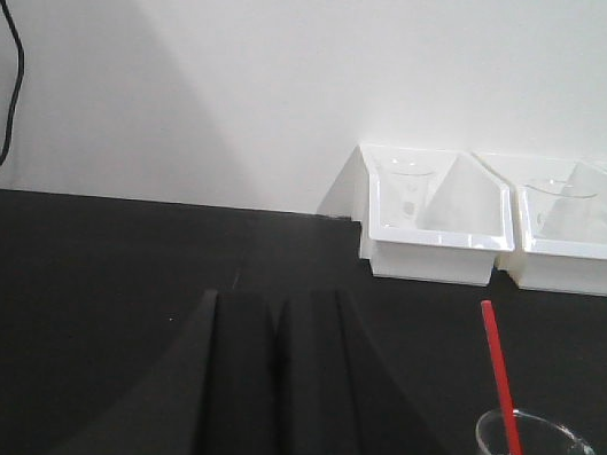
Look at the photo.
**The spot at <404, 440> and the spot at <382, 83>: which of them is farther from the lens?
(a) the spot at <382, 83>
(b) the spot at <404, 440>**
(a)

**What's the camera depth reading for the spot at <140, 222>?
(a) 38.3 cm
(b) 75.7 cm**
(b)

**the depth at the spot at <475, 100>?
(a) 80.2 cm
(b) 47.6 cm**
(a)

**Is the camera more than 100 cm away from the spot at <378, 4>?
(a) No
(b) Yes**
(a)

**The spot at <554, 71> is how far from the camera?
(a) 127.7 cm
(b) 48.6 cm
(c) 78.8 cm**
(c)

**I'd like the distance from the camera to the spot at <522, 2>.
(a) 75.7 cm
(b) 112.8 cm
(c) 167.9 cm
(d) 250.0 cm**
(a)

